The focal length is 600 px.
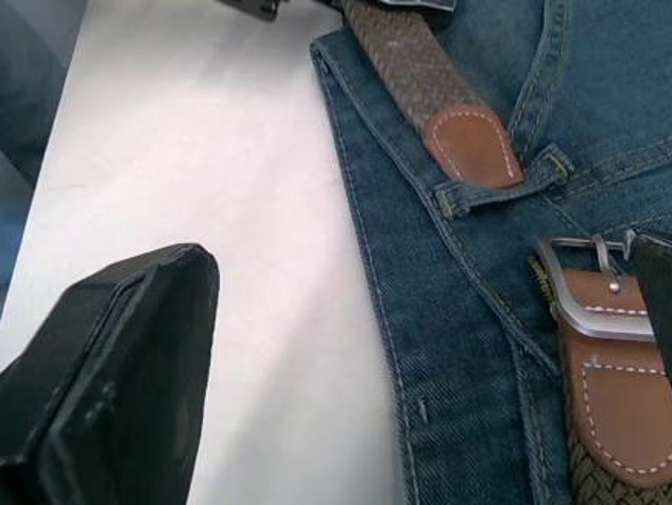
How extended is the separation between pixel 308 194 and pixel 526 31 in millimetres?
117

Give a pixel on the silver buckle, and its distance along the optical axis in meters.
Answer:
(608, 324), 0.150 meters

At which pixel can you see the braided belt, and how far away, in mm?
(411,71), 226 mm

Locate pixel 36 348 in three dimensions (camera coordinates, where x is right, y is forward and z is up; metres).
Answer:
(-0.032, 0.067, -0.010)

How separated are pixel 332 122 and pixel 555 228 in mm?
102

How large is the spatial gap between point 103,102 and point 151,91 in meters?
0.025

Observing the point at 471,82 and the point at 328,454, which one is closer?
the point at 328,454

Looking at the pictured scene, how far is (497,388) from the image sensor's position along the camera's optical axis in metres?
0.169

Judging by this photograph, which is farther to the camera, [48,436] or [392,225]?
[392,225]

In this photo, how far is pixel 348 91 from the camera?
241 millimetres

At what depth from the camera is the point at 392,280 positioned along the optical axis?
0.667 ft

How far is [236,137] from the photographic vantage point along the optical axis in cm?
27.3

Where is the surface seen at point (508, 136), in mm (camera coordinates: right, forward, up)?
(62, 212, 42)

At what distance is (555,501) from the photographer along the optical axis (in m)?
0.143

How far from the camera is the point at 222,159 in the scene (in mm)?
267

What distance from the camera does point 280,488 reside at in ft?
0.616

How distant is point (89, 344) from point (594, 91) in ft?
0.720

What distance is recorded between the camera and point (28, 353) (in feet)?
0.217

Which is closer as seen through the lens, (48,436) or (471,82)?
(48,436)
